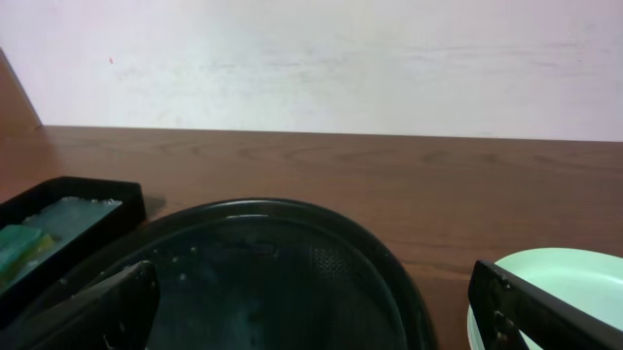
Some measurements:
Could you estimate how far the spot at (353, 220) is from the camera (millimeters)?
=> Close to 387 mm.
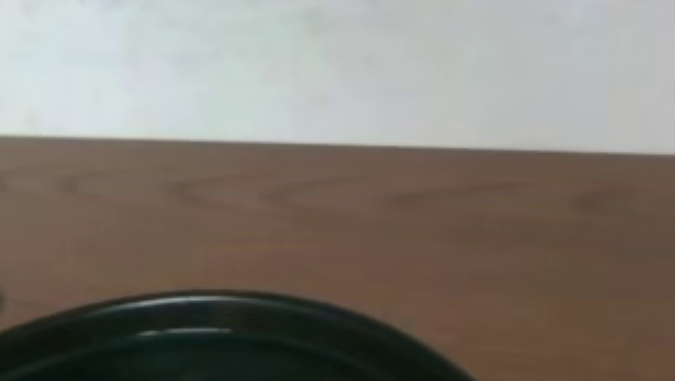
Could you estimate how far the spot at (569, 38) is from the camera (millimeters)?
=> Close to 553 mm.
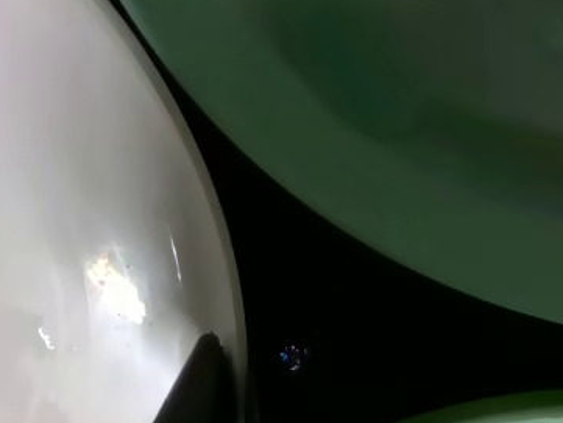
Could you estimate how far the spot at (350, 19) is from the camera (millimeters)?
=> Close to 79 mm.
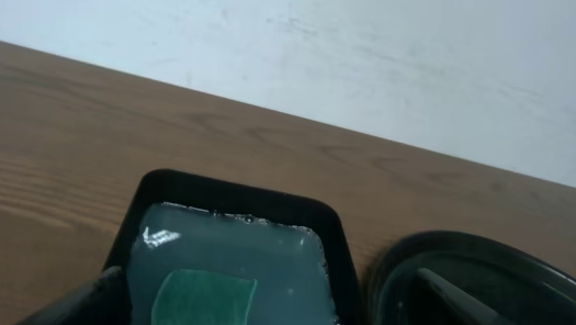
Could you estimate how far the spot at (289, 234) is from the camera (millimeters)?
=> Close to 355 mm.
